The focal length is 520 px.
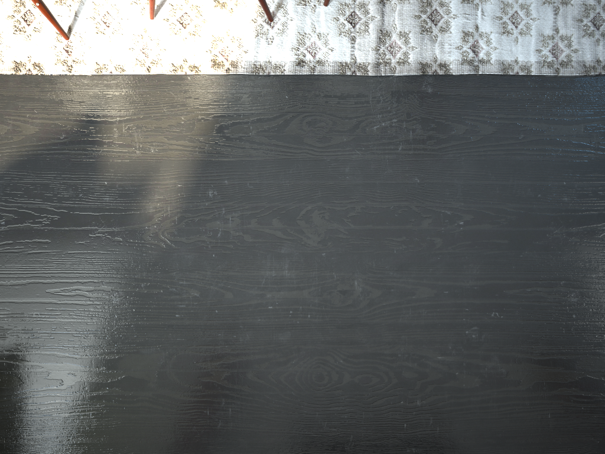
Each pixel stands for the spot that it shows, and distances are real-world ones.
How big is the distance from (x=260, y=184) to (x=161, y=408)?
803 mm

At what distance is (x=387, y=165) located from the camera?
171cm

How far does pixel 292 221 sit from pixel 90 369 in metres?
0.82

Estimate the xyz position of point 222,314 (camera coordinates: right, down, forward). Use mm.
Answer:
(-262, 285, 1713)

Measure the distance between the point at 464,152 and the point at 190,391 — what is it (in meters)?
1.19

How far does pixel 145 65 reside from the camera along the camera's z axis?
5.61ft

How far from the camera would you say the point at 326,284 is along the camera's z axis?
1.71 meters

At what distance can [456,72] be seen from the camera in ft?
5.58

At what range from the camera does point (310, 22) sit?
1.71 m

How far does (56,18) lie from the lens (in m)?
1.71

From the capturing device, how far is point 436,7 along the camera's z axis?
1706mm

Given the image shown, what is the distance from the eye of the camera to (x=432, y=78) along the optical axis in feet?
5.62

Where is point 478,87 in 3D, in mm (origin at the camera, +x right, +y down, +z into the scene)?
(575, -457, 1713)

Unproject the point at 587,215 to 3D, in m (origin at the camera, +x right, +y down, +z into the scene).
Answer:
(0.93, -0.04, 1.71)

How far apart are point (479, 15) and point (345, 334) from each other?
1.13m

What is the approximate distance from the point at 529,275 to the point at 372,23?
3.18 feet

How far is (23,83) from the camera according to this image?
1713 millimetres

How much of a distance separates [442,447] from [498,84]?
120cm
